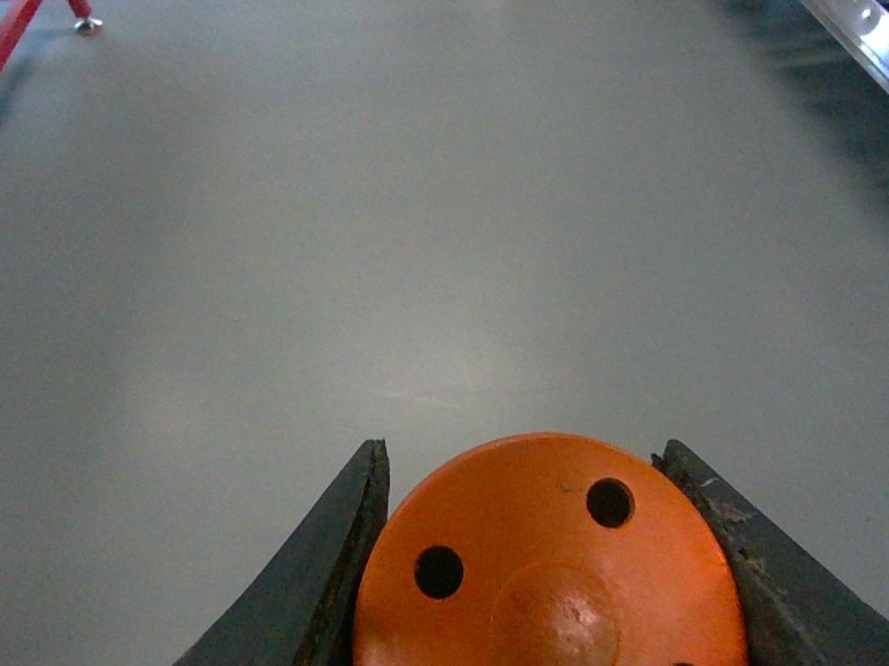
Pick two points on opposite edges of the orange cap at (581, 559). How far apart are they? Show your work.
Real size ~ 4.4 cm
Edge pixels: (370, 559), (724, 559)
Size in the image = 724 - 370 = 354 px
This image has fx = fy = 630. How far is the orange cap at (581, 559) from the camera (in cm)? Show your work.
Distance = focal length * real size / size in the image = 630 * 4.4 / 354 = 7.8 cm
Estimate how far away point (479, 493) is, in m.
0.078
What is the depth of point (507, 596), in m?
0.071
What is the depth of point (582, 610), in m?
0.070
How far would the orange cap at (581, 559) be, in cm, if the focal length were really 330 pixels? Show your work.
Distance = focal length * real size / size in the image = 330 * 4.4 / 354 = 4.1 cm
